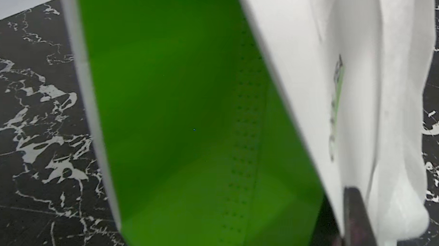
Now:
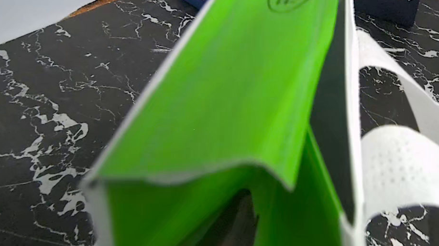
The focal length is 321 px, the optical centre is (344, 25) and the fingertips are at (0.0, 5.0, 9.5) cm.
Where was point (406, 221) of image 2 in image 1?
[432, 168]
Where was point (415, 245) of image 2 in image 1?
out of view
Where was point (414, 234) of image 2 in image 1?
out of view
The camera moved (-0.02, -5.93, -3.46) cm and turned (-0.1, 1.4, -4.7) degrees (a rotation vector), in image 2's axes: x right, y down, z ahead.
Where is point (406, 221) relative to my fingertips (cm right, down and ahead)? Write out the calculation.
Same point in image 1: (432, 168)
Lens distortion: small, but non-square pixels can throw off triangulation
Depth ≈ 32.0 cm
Right of the camera ≈ 6.2 cm
Down from the camera ≈ 18.4 cm
From the fingertips = (right, down, depth) - fingertips = (6.2, 18.4, 32.0) - (0.0, 5.0, 9.5) = (6.2, 13.4, 22.5) cm
Would the fingertips close on that exact spot? no
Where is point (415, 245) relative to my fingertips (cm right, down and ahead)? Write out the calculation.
Same point in image 1: out of view, so can't triangulate
Depth ≈ 30.3 cm
Right of the camera ≈ 6.7 cm
Down from the camera ≈ 19.6 cm
From the fingertips = (right, down, depth) - fingertips = (6.7, 19.6, 30.3) - (0.0, 5.0, 9.5) = (6.7, 14.6, 20.8) cm
Would the fingertips close on that exact spot? no
